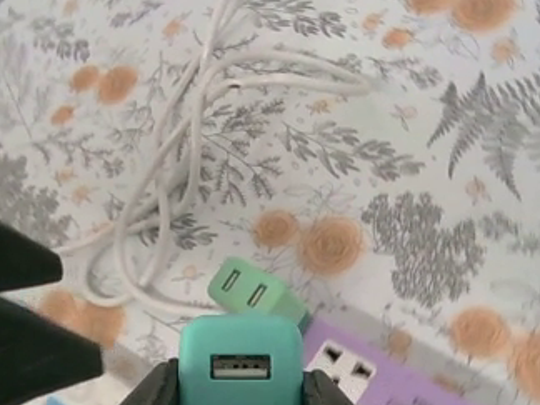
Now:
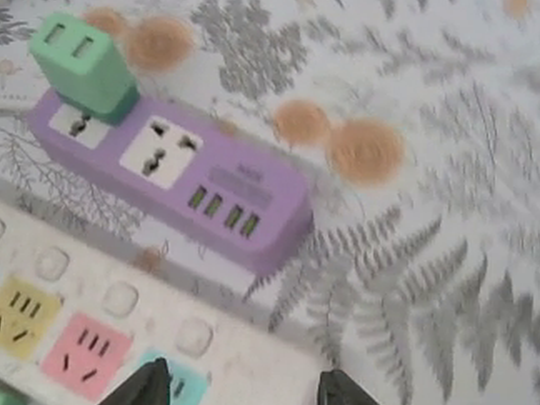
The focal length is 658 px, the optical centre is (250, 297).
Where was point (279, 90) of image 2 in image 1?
[454, 296]
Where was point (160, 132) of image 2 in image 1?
[334, 357]
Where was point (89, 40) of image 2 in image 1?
[262, 287]
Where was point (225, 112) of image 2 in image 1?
[399, 320]
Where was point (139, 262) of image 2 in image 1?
out of view
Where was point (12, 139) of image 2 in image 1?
hidden
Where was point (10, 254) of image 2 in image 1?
out of view
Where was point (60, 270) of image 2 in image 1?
out of view
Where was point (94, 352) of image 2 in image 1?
out of view
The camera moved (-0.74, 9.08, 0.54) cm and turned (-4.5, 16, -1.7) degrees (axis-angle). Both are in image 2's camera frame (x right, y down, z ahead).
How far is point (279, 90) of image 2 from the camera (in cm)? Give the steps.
Same point in image 1: (454, 296)
Lens distortion: small
With the camera's turn undone = (454, 296) rotated by (4.5, -16, 1.7) degrees = (265, 248)
Disparity in y = 248 - 90 = 158 px
Pixels from centre = 248 - 297 = -49 px
Depth = (focal length × move down - pixels from centre × move ahead) / disparity = (658 × 9.08 - (-49) × 0.54) / 158 = (5974.64 - (-26.46)) / 158 = 6001.1 / 158 = 38.0 cm
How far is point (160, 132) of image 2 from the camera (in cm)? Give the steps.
Same point in image 1: (334, 357)
Lens distortion: small
With the camera's turn undone = (334, 357) rotated by (4.5, -16, 1.7) degrees = (148, 305)
Disparity in y = 305 - 132 = 173 px
Pixels from centre = 305 - 297 = 8 px
Depth = (focal length × move down - pixels from centre × move ahead) / disparity = (658 × 9.08 - 8 × 0.54) / 173 = (5974.64 - 4.32) / 173 = 5970.32 / 173 = 34.5 cm
